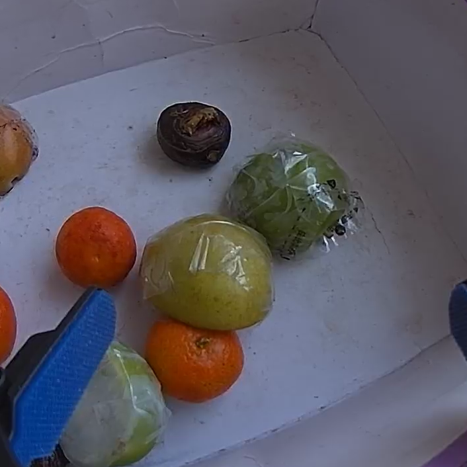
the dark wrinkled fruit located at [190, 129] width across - 4.1 cm
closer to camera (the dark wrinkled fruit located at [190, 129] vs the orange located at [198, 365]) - the orange
